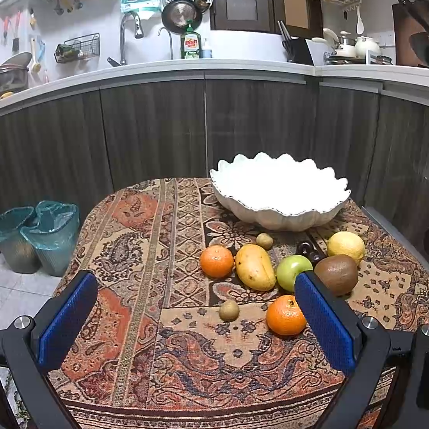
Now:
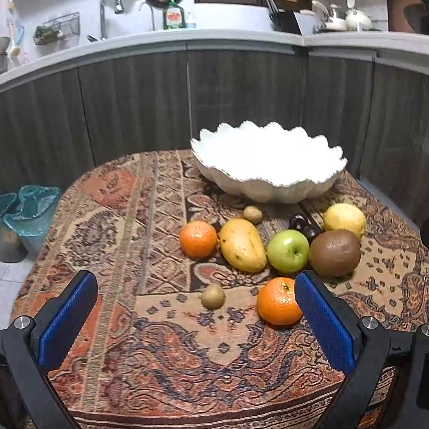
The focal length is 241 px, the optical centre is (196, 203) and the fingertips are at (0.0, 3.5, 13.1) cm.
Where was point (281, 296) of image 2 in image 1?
[287, 310]
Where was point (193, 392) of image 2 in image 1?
[211, 389]
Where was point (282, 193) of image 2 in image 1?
[291, 221]
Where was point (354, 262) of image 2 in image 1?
[352, 283]
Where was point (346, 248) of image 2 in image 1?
[345, 271]
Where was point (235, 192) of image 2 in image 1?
[250, 220]
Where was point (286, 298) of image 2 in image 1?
[292, 311]
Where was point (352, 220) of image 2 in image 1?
[352, 247]
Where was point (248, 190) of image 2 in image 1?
[260, 219]
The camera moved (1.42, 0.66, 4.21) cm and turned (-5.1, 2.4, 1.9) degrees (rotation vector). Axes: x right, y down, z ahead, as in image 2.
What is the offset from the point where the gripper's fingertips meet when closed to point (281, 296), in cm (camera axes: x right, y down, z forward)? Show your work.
Same point in image 1: (287, 310)
Lens distortion: too large to triangulate
Depth ~ 18.9 cm
Right of the camera ~ 7.5 cm
Down from the camera ~ 8.1 cm
From the fingertips = (right, down, depth) - fingertips = (7.5, 8.1, 18.9) - (0.0, 3.5, 13.1) = (7.5, 4.6, 5.8) cm
Between the fingers? no
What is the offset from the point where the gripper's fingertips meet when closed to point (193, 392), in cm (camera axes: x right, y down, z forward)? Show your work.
Same point in image 1: (211, 389)
Lens distortion: too large to triangulate
Depth ~ 14.8 cm
Right of the camera ~ -0.2 cm
Down from the camera ~ 15.0 cm
From the fingertips = (right, down, depth) - fingertips = (-0.2, 15.0, 14.8) - (0.0, 3.5, 13.1) = (-0.2, 11.5, 1.7) cm
Between the fingers? no
